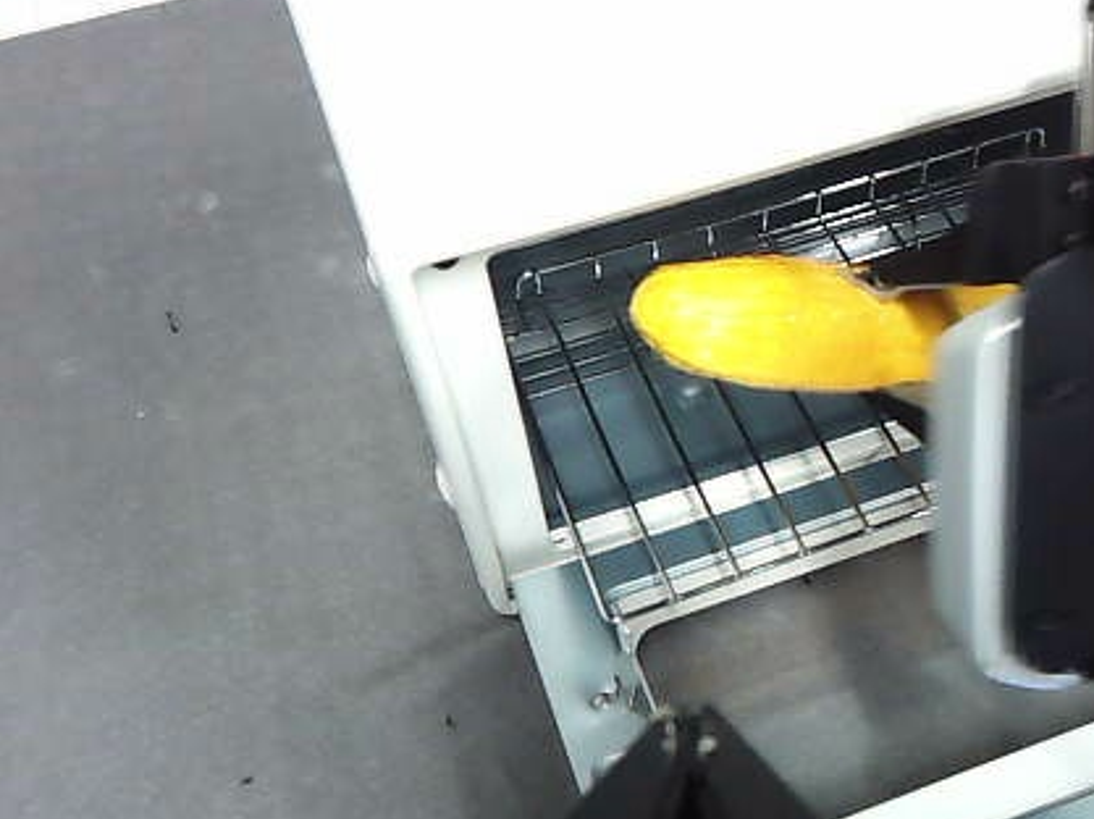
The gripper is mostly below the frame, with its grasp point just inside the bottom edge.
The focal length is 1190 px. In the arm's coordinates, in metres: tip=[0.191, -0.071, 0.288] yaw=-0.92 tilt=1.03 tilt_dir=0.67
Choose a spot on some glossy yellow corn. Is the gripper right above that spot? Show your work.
Glossy yellow corn: at (777, 321)
Spot straight below the gripper: below the image
Offset right in the image ≈ 0.020 m
Offset up in the image ≈ 0.188 m
Image right, in the arm's axes = (cos(yaw), sin(yaw)) = (cos(-0.92), sin(-0.92)) = (0.606, -0.796)
Image up, in the arm's axes = (-sin(yaw), cos(yaw)) = (0.796, 0.606)
Move = offset right * image right + offset up * image up = 0.020 * (0.606, -0.796) + 0.188 * (0.796, 0.606) = (0.162, 0.098) m
Goal = tip + move = (0.191, -0.071) + (0.162, 0.098) = (0.353, 0.027) m
Distance to move = sqrt(0.162^2 + 0.098^2) = 0.189 m
Lined up (within 0.02 m)? 0.189 >= 0.02, so no
